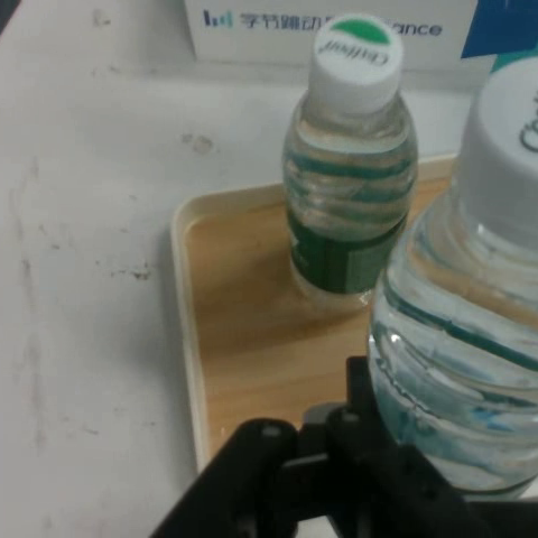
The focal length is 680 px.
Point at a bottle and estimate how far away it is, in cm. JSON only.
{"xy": [350, 156], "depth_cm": 24.7}
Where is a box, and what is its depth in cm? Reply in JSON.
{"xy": [450, 34], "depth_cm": 41.6}
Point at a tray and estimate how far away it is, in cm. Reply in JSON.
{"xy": [262, 355], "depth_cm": 35.9}
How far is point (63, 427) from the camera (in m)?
0.34
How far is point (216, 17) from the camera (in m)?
0.41
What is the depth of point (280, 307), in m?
0.37
